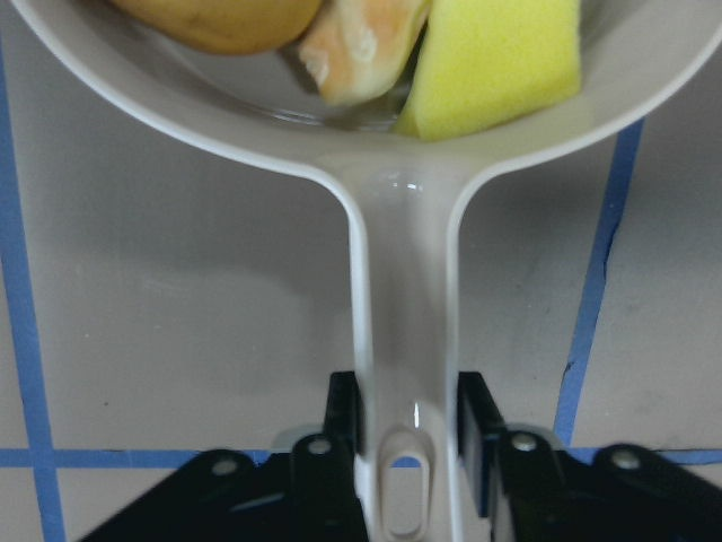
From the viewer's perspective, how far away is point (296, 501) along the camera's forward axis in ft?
0.286

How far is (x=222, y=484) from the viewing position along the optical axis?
0.098 metres

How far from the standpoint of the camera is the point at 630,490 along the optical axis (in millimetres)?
98

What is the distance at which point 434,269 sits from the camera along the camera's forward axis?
0.526 ft

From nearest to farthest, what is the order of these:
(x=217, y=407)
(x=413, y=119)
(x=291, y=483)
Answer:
1. (x=291, y=483)
2. (x=413, y=119)
3. (x=217, y=407)

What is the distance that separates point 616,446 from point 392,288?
0.249 ft

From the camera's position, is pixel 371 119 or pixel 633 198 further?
pixel 633 198

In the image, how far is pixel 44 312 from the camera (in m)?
0.210

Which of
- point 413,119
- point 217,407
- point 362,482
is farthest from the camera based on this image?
point 217,407

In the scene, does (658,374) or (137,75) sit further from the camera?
(658,374)

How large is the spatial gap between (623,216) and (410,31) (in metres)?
0.121

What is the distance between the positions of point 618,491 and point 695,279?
171 millimetres

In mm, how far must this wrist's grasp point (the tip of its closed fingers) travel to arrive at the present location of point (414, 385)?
6

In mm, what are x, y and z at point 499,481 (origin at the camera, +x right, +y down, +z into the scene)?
(25, 41, 102)

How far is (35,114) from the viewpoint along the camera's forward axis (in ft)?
0.614

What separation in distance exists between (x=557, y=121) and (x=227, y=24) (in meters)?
0.106

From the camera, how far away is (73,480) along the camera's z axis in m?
0.235

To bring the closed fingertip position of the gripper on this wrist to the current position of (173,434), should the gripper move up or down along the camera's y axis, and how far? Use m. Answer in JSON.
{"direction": "down", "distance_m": 0.034}

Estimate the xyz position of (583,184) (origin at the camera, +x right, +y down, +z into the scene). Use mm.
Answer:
(87, -35, 215)

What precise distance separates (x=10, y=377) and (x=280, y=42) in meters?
0.174

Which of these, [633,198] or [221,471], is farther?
[633,198]

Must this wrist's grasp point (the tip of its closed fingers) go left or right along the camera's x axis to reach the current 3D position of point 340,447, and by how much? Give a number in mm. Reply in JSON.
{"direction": "left", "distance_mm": 18}

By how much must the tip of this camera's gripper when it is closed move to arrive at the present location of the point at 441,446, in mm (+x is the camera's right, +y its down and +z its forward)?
(10, 15, 0)

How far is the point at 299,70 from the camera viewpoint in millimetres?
189

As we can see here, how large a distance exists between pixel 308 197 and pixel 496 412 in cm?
11.4

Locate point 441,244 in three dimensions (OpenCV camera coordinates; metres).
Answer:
(0.021, -0.008, 0.158)

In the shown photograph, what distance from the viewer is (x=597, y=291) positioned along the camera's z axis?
231 mm
